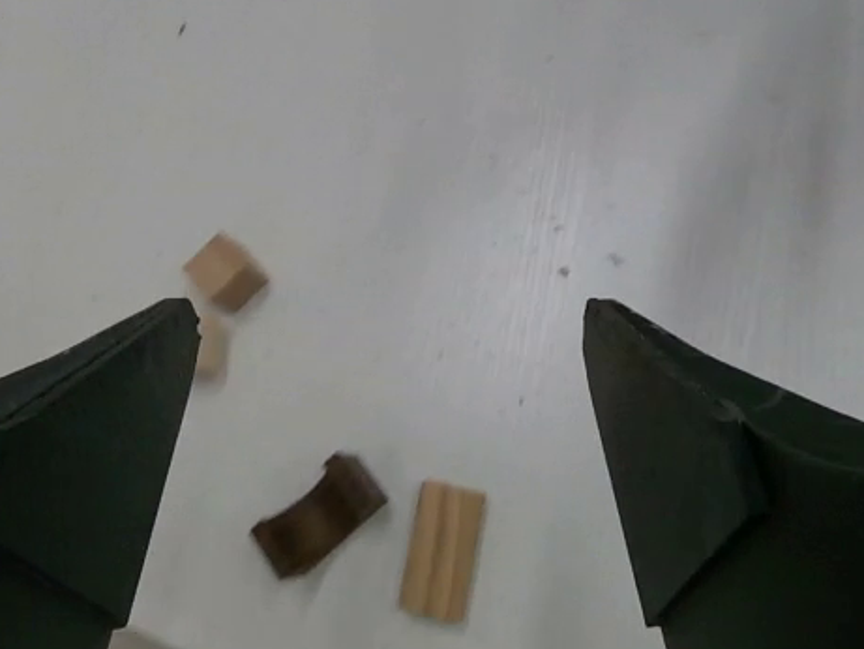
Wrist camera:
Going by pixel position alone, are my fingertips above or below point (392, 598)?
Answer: The fingertips appear above point (392, 598) in the picture.
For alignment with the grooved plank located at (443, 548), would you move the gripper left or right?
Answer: Right!
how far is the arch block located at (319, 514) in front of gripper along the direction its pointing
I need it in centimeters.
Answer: Approx. 4.2 centimeters.
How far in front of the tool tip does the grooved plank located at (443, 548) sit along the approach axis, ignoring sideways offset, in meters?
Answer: Estimated 0.022 meters.
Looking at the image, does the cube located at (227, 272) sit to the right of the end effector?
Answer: no
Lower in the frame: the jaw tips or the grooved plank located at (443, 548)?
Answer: The grooved plank located at (443, 548) is lower in the frame.
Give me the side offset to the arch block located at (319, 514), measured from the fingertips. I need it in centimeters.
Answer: From here, 4.1 centimeters left.
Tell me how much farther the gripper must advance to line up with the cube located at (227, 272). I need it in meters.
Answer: Around 0.161 meters forward.
